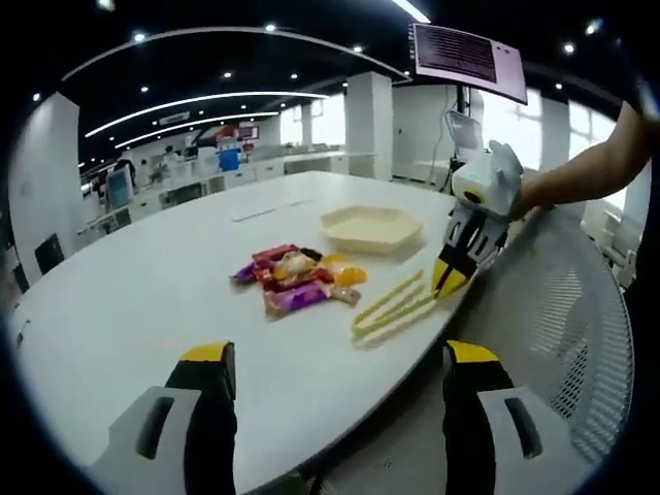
Q: For this image, determine the depth of point (x=296, y=96). [metres] Number only.
A: 4.908
Q: which is deeper point (x=441, y=146) or the worktop at (x=155, y=288)
A: point (x=441, y=146)
Q: From the camera's point of view, is point (x=457, y=131) or point (x=468, y=189) farther away?
A: point (x=457, y=131)
Q: Where along the depth axis is point (x=396, y=242), counting from the camera (metres)? Number only.
A: 0.353
Q: In terms of depth, which comes first from the camera: point (x=457, y=315) or point (x=236, y=258)?
A: point (x=457, y=315)
Q: Please give distance of point (x=457, y=315) from the worktop at (x=155, y=288). [metres] Number only.
A: 0.505
